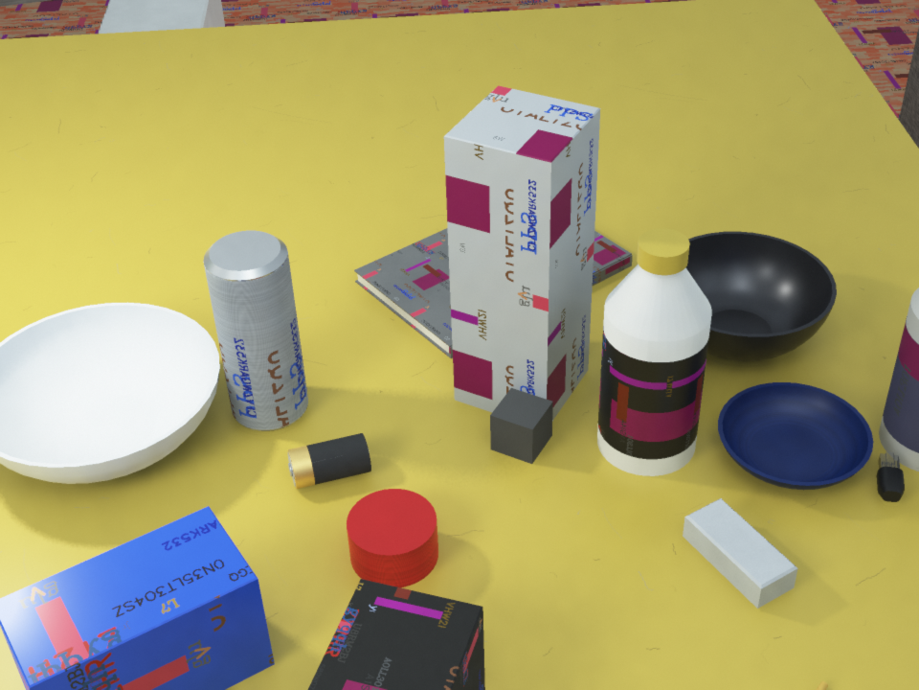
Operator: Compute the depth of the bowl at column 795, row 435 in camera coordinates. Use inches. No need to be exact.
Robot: 33 inches
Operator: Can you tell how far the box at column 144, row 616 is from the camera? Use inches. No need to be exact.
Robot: 25 inches
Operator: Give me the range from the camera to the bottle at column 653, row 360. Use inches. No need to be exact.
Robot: 30 inches
